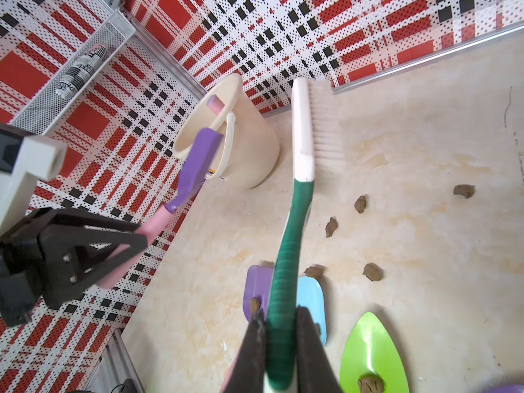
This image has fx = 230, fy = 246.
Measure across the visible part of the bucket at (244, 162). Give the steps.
Physical size ≈ 24.9 cm
Edge pixels: (195, 107), (275, 162)
Size in the image = sqrt((275 - 195)^2 + (162 - 107)^2) = 97 px
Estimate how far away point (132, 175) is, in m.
0.68
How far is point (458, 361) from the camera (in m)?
0.21
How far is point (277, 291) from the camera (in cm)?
8.7
